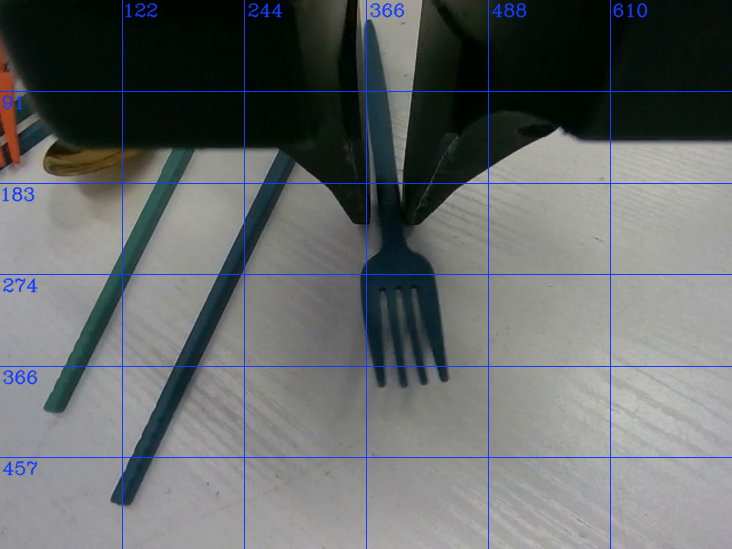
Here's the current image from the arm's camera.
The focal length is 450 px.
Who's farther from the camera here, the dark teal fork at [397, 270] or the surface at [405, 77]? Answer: The surface at [405, 77].
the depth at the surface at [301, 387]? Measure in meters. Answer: 0.120 m.
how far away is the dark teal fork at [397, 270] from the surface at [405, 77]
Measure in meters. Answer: 0.095 m.
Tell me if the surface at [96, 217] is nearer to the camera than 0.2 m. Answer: Yep.
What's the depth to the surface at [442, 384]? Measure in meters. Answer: 0.119 m.
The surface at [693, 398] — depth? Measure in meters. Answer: 0.113 m.
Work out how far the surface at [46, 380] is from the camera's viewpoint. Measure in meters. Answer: 0.125 m.
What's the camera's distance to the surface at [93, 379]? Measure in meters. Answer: 0.125 m.
